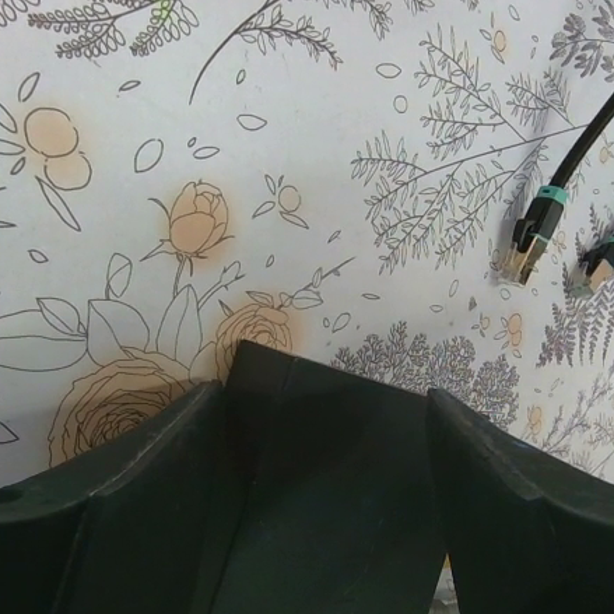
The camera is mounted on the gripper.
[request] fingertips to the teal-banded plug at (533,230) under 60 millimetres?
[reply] no
